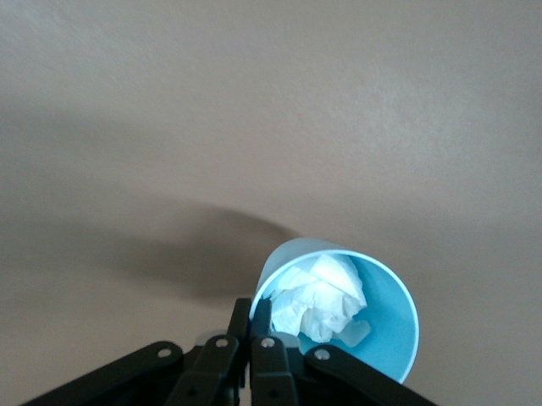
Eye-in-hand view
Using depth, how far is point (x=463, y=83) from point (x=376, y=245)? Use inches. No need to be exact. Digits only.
5
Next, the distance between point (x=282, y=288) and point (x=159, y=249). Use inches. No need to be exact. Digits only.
4
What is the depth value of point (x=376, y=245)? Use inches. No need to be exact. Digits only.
10
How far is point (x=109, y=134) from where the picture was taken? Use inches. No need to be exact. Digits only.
8
